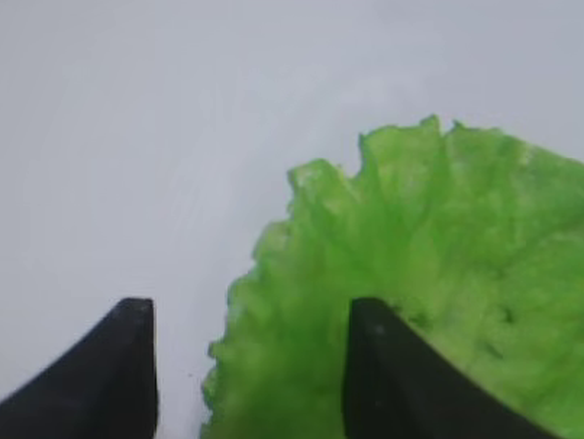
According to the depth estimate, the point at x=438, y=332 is 15.3 centimeters from the camera.
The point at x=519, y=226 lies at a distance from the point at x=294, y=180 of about 5.0 centimeters.
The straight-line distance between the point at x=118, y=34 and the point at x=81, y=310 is 15.5 centimeters.
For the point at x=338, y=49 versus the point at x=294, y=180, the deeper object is the point at x=338, y=49.
